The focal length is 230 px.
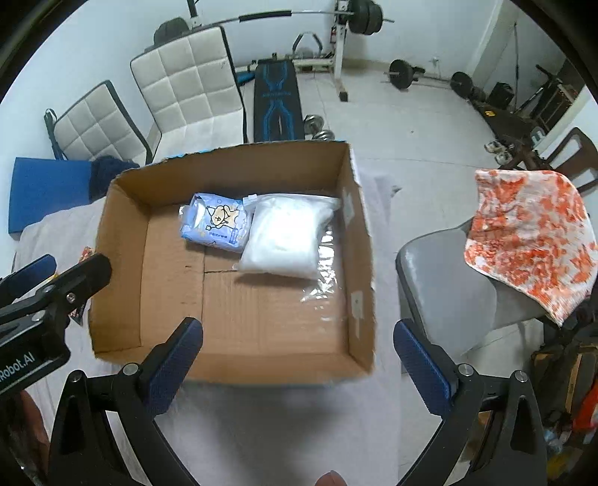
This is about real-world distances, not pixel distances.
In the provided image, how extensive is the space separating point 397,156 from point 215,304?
137.8 cm

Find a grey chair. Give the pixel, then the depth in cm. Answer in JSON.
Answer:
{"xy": [449, 288], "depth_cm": 59.6}

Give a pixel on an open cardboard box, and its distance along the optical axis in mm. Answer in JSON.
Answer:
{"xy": [120, 243], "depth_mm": 272}

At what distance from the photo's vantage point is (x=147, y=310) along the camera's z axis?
30.5 cm

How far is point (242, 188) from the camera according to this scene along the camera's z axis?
329 mm

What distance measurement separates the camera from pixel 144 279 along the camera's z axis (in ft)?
1.043

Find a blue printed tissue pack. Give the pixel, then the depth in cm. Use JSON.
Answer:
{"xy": [217, 222], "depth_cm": 30.6}

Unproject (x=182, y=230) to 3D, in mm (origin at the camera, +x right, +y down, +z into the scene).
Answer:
(-161, -34, 294)

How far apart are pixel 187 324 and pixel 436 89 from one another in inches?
103.67

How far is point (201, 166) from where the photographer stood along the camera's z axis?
26.8 centimetres

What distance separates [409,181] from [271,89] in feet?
3.448

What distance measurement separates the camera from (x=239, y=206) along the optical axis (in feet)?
1.037

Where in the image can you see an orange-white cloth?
(535, 239)

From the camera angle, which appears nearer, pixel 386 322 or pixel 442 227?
pixel 386 322

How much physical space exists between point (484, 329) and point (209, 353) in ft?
2.645

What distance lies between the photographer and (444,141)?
130.9 centimetres

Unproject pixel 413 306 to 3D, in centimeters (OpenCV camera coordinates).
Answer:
(34.1, 15.5, 60.8)

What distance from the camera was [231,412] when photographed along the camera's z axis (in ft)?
0.872

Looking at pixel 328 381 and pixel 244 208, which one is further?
pixel 244 208

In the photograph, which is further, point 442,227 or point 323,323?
point 442,227

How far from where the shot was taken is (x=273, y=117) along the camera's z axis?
118.6 cm
